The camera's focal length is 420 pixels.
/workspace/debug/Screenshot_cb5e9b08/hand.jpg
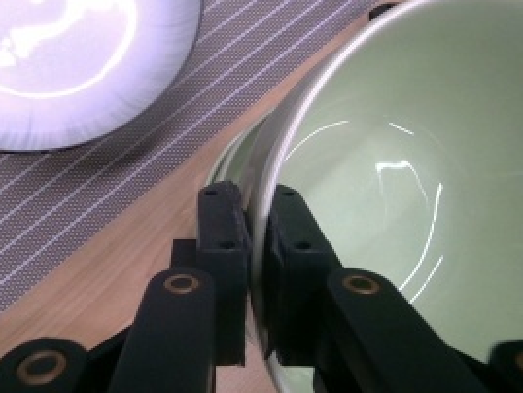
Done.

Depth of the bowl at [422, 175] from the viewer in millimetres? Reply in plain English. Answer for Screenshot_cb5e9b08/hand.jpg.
Roughly 205 millimetres from the viewpoint.
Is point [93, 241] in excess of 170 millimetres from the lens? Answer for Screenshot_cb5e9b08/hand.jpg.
yes
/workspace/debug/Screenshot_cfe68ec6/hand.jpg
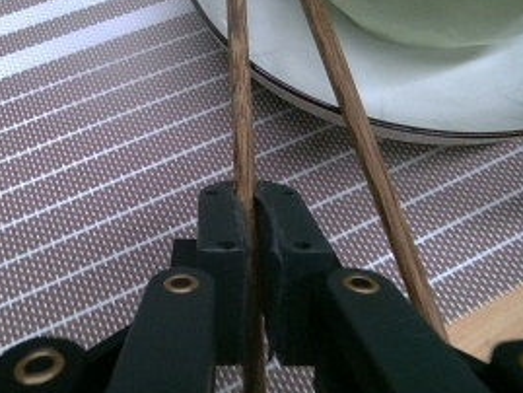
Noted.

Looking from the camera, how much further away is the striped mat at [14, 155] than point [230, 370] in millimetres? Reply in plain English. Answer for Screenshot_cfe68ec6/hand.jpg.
By about 21 millimetres.
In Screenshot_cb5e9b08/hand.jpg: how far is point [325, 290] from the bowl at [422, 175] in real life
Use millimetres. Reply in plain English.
~147 millimetres
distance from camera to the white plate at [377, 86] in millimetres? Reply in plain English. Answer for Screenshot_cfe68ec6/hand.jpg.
Depth: 162 millimetres.
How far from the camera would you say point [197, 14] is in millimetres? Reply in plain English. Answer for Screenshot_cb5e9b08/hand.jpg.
Estimated at 223 millimetres.
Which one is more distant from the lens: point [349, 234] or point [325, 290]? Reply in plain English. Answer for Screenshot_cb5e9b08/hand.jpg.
Point [349, 234].
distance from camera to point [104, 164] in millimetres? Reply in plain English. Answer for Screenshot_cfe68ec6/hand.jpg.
About 145 millimetres from the camera.
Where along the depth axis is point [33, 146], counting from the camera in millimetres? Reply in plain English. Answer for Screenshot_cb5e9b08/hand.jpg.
The depth is 190 millimetres.
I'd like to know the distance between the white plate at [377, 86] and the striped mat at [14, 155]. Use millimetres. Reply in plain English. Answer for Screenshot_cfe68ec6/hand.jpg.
I get 136 millimetres.
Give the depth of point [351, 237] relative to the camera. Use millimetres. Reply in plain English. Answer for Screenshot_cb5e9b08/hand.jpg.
Estimated at 202 millimetres.
